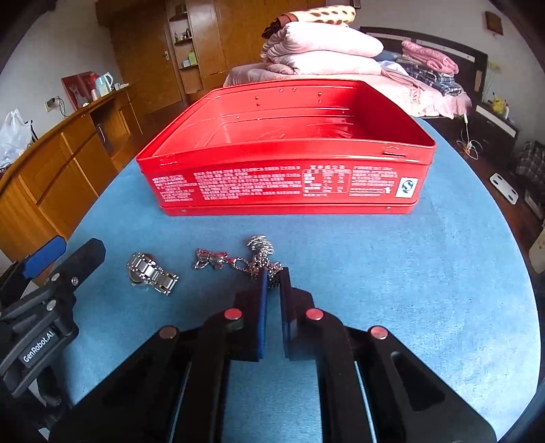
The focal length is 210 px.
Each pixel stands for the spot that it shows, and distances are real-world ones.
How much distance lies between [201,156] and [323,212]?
0.104 m

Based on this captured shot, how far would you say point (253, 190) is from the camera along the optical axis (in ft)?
0.516

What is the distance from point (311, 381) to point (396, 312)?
0.067m

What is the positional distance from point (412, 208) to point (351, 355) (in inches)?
6.22

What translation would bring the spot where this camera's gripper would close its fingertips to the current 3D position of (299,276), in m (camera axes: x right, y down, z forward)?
(0.017, -0.002, 0.006)

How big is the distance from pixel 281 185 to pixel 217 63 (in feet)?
10.990

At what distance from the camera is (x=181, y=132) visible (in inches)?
8.30

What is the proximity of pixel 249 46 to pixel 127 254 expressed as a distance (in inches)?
136.65

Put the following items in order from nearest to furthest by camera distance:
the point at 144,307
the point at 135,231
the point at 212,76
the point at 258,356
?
1. the point at 258,356
2. the point at 144,307
3. the point at 135,231
4. the point at 212,76

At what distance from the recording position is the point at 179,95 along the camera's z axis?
285.8cm

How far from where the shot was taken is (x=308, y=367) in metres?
0.096

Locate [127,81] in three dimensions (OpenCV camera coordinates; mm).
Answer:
(-2460, -2408, 2259)

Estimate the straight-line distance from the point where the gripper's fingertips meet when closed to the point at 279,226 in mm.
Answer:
51

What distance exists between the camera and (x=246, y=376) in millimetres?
95

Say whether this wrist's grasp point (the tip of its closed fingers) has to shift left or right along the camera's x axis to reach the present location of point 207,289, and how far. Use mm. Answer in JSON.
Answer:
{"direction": "left", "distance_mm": 46}

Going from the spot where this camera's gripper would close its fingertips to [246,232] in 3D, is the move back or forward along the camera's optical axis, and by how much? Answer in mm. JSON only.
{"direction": "forward", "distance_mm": 37}

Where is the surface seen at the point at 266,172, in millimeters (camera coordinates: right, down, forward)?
(-4, -36, 144)

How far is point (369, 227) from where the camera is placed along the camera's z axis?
6.07 inches

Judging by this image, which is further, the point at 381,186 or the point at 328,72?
the point at 328,72

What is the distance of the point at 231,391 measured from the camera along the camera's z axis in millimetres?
89

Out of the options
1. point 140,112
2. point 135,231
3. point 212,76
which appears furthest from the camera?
point 212,76

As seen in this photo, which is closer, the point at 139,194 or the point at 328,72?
the point at 139,194

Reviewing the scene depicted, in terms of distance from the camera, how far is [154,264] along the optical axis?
139 millimetres

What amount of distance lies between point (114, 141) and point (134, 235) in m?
1.728

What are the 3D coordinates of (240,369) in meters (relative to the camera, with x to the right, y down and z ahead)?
(-0.018, 0.083, 0.098)

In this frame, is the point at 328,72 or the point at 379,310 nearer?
the point at 379,310

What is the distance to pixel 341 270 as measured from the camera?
13.4 centimetres
